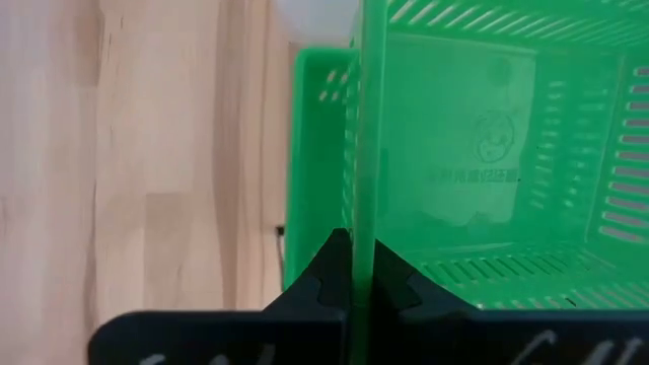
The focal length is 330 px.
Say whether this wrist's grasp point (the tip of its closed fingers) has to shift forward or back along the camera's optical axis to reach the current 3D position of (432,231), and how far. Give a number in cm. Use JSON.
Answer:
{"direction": "forward", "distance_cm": 9.1}

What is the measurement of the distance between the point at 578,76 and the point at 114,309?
1.442 feet

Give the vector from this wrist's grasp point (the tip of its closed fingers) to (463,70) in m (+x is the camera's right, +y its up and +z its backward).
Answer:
(0.071, 0.084, -0.079)

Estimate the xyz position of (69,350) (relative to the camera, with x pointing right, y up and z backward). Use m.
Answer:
(-0.254, -0.167, -0.328)

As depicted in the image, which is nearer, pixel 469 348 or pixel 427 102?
pixel 469 348

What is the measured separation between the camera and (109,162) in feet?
1.084

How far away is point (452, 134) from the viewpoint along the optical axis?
7.61 inches

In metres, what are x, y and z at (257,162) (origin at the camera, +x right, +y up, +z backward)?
(-0.070, 0.023, -0.355)

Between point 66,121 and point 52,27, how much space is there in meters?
0.091

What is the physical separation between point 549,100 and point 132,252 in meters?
0.381

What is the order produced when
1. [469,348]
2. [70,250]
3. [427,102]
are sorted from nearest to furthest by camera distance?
1. [469,348]
2. [427,102]
3. [70,250]

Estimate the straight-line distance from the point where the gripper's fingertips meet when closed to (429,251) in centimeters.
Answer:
10.9

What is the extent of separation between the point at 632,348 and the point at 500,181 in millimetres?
186

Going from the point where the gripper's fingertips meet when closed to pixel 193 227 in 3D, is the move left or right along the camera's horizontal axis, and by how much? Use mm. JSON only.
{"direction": "left", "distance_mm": 146}

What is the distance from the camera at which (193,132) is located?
1.127 feet

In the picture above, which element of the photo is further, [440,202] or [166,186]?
[166,186]

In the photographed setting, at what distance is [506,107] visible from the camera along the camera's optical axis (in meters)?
0.197

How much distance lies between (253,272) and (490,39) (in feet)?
0.984

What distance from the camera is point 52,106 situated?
321 mm

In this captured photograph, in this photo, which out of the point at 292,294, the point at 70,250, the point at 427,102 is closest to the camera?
the point at 292,294

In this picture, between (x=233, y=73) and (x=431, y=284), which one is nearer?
(x=431, y=284)

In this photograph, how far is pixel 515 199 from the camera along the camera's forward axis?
0.208m

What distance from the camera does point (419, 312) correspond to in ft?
0.186

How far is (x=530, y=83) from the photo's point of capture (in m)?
0.197

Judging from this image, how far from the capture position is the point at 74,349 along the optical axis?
1.080ft

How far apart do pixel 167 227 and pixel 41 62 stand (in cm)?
20.1

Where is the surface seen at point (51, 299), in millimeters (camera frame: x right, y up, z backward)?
(-269, -115, -325)
